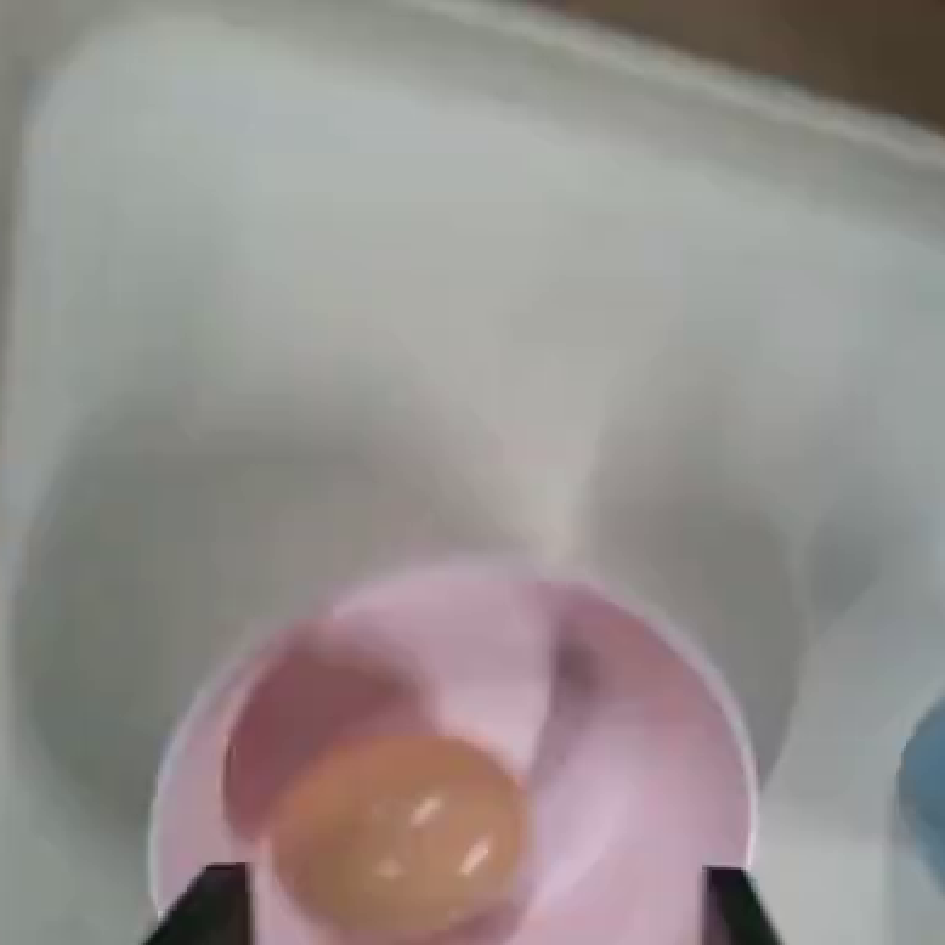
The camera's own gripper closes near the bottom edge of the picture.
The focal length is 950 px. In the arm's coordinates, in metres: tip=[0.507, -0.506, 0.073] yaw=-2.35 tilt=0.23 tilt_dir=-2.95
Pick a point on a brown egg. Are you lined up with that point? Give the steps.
Brown egg: pixel (399, 836)
Going straight down, the gripper lands at: (450, 755)
Offset right in the picture ≈ -0.012 m
Offset up in the picture ≈ -0.013 m
Picture right, in the arm's axes = (cos(yaw), sin(yaw)) = (cos(-2.35), sin(-2.35)) = (-0.703, -0.711)
Picture up, in the arm's axes = (-sin(yaw), cos(yaw)) = (0.711, -0.703)
Move = offset right * picture right + offset up * picture up = -0.012 * (-0.703, -0.711) + (-0.013) * (0.711, -0.703) = (-0.001, 0.018) m
Goal = tip + move = (0.507, -0.506) + (-0.001, 0.018) = (0.506, -0.488) m
Distance to move = sqrt((-0.001)^2 + 0.018^2) = 0.018 m
Lined up (within 0.02 m)? 0.018 < 0.02, so yes
